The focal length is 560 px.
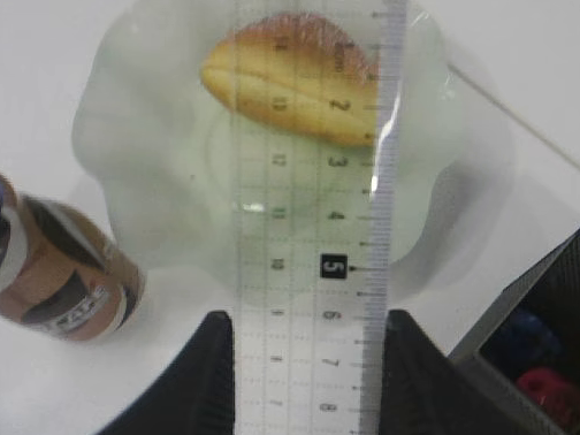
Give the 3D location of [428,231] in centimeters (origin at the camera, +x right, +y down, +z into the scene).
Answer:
(8.5, 0.9, 34.3)

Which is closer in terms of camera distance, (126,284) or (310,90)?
(310,90)

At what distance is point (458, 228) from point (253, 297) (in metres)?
0.259

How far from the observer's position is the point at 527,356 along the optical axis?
0.297m

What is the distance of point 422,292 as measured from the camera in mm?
330

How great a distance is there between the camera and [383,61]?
3.81 inches

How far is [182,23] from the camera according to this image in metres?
0.361

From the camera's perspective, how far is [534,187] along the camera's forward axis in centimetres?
34.9

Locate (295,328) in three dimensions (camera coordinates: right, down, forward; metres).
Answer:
(0.001, 0.021, 0.109)

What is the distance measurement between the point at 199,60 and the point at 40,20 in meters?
0.135

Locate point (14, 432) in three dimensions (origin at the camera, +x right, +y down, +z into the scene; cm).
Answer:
(-15.0, 11.7, 31.8)

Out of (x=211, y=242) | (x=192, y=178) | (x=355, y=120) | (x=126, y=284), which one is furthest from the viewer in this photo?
(x=192, y=178)

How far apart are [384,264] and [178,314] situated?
250 millimetres

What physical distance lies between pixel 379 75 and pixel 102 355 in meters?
0.282

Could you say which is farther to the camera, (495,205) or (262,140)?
(495,205)

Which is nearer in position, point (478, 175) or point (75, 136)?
point (75, 136)

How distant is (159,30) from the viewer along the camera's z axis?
35.5cm

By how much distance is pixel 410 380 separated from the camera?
0.088m

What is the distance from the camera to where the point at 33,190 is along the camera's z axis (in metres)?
0.371

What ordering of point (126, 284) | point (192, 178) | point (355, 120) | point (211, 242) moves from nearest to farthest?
point (355, 120), point (126, 284), point (211, 242), point (192, 178)

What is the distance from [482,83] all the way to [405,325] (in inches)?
12.21

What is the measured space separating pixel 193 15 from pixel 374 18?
0.963ft

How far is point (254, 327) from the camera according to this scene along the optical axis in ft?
0.361
